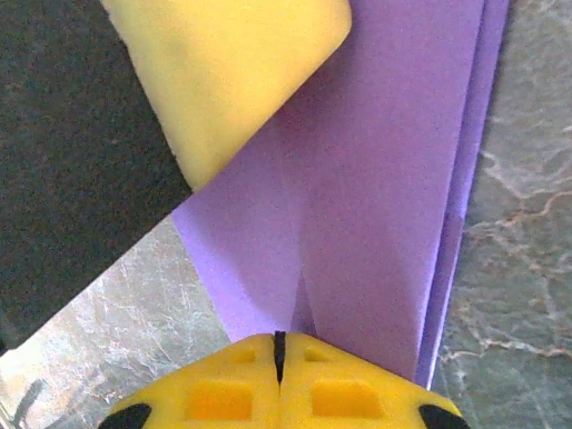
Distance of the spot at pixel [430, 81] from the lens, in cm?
6.5 centimeters.
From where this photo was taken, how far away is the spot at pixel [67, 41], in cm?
4.5 centimeters.
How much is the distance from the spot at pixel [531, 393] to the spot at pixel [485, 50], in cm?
5.2 centimeters.
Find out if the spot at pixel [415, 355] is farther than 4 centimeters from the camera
Yep.
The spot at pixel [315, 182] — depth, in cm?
8.3 centimeters.
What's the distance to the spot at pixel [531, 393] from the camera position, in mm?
68 millimeters.
